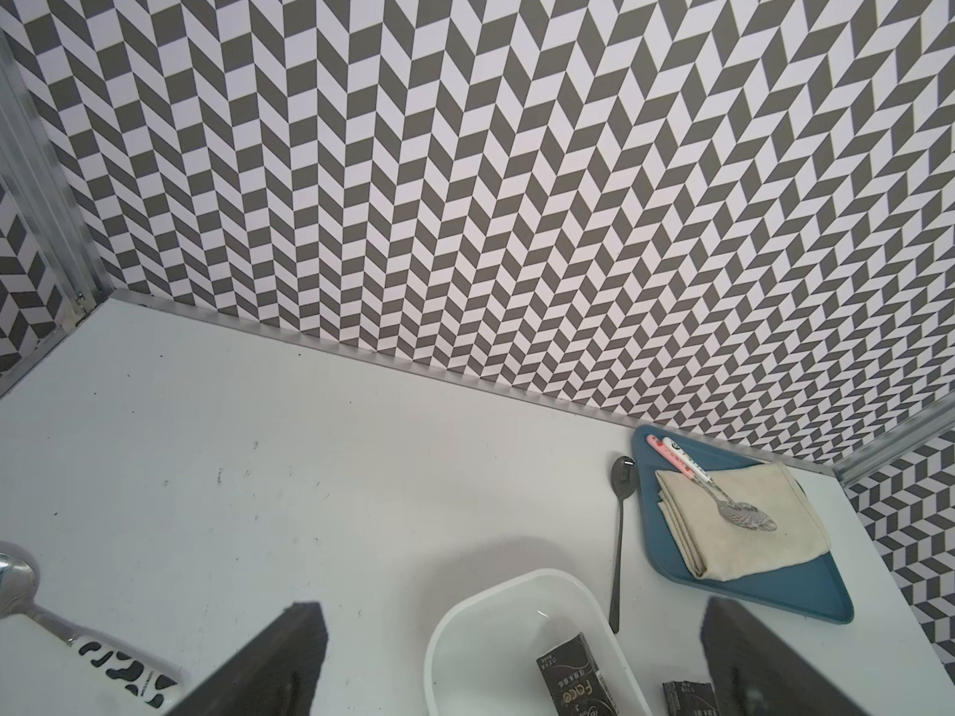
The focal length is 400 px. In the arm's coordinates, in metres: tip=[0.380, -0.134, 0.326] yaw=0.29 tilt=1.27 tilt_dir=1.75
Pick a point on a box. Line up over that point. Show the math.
Box: pixel (433, 645)
Going straight down, the gripper lands: below the picture
Error right in the picture ≈ 0.046 m
Error up in the picture ≈ 0.048 m
Picture right, in the arm's axes = (cos(yaw), sin(yaw)) = (cos(0.29), sin(0.29)) = (0.958, 0.286)
Picture up, in the arm's axes = (-sin(yaw), cos(yaw)) = (-0.286, 0.958)
Move = error right * picture right + error up * picture up = 0.046 * (0.958, 0.286) + 0.048 * (-0.286, 0.958) = (0.030, 0.059) m
Target = tip + move = (0.380, -0.134) + (0.030, 0.059) = (0.410, -0.075) m
Length of the move = sqrt(0.030^2 + 0.059^2) = 0.066 m
Lined up to begin with (within 0.02 m)? 0.066 >= 0.02, so no
